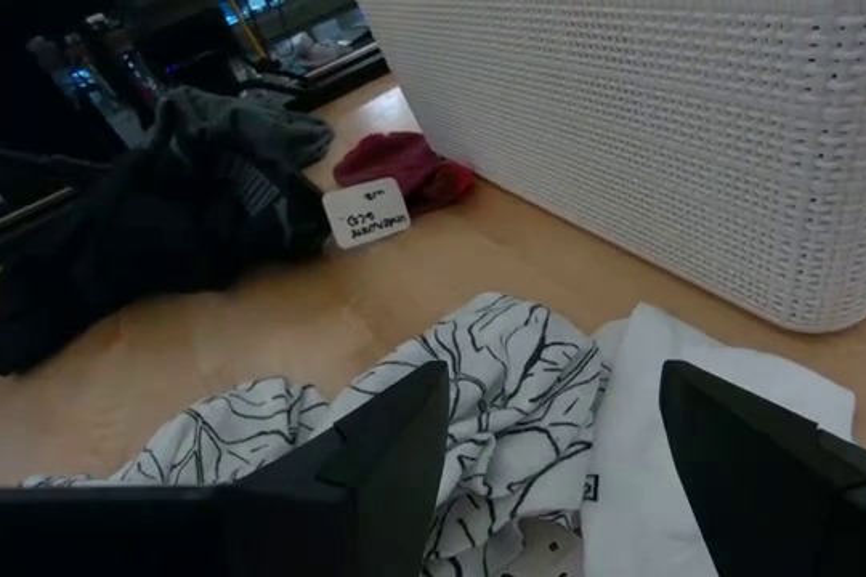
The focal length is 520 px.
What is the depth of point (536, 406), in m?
0.16
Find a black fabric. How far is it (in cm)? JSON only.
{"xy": [177, 221], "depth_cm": 36.3}
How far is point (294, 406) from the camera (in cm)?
22.3
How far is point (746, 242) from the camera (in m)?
0.20
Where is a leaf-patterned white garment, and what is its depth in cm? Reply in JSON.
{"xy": [523, 359], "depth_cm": 17.2}
